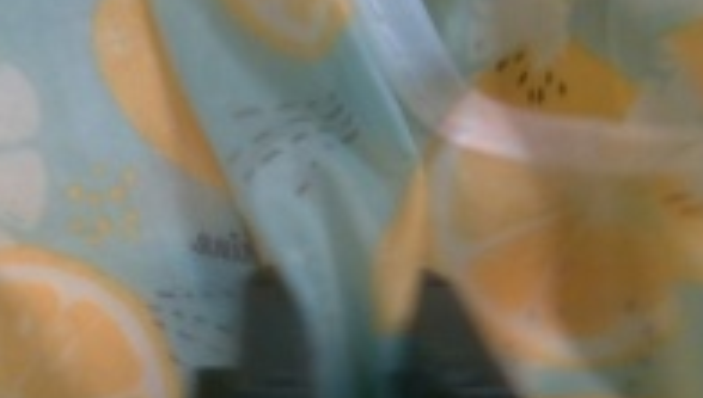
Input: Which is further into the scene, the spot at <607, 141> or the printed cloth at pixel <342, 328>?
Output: The spot at <607, 141>.
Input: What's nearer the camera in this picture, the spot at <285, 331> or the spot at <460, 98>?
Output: The spot at <285, 331>.
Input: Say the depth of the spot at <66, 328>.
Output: Around 9.4 cm.
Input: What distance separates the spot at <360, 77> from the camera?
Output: Around 9.9 cm.
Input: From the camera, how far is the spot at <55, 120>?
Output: Around 10.1 cm.
